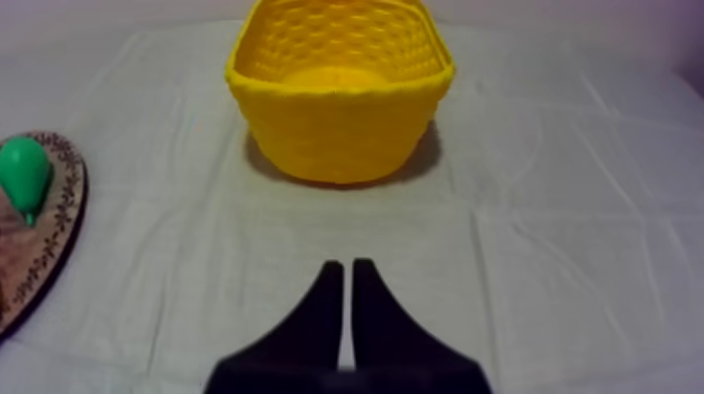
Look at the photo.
From where the camera sits, does the spot at <492, 122> lie nearer than the pear at <23, 173>? Answer yes or no.
no
Say the depth of the spot at <551, 87>.
466 millimetres
Report the depth value at the basket at <341, 93>.
259 millimetres
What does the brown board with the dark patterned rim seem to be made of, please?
It seems to be made of wood.
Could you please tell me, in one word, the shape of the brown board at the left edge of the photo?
Round
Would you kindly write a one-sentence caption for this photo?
A gripper reaches over a pale, creased surface towards a yellow basket, with a green object on a decorated board to the left.
Tell me the distance from the viewpoint to the spot at <514, 226>.
317 millimetres
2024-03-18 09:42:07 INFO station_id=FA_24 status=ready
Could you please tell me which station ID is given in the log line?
FA_24
